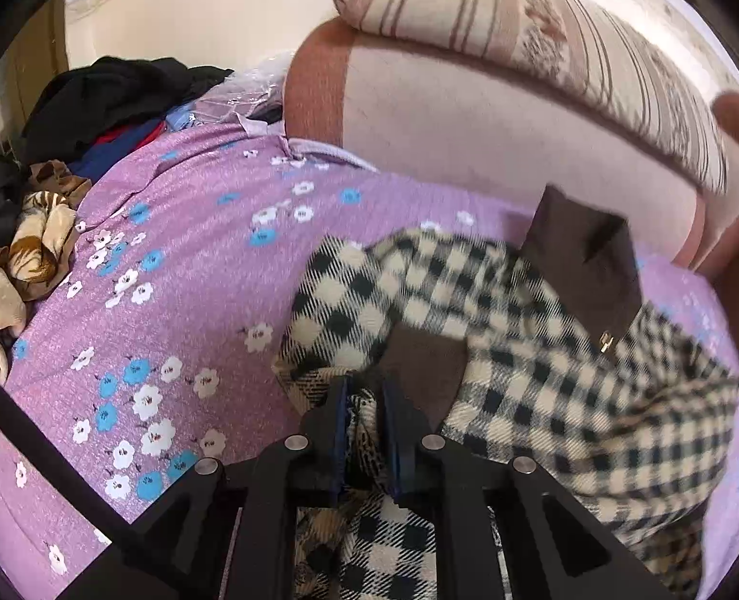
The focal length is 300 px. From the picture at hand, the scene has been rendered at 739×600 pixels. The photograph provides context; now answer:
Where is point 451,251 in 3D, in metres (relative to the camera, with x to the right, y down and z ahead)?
(0.059, -0.035, 0.207)

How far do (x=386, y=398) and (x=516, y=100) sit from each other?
353 mm

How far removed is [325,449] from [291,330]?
0.272 ft

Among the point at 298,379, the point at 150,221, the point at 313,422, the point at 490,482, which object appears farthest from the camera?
the point at 150,221

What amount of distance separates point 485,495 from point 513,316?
153 mm

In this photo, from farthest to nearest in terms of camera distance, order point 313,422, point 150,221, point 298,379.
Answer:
1. point 150,221
2. point 298,379
3. point 313,422

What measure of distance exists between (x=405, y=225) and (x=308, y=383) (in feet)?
0.574

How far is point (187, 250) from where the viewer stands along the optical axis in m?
0.215

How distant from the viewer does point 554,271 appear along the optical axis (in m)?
0.202

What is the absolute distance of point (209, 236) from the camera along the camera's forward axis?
0.227 meters

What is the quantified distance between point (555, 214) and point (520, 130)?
0.142m

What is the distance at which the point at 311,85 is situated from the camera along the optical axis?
0.977 ft

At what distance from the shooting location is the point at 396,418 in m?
0.091

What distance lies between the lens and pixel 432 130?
30.1 centimetres

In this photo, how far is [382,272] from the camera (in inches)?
6.89

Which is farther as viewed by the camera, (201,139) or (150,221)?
(201,139)

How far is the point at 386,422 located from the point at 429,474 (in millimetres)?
25

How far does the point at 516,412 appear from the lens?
141 millimetres

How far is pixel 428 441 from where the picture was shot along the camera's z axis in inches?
3.00

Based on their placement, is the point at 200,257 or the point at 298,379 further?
the point at 200,257

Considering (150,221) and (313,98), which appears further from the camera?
(313,98)

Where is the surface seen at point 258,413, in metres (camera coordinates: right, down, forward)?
(-0.062, 0.063, 0.150)

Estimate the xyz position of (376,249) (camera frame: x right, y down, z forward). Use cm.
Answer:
(0.5, -3.4, 20.1)
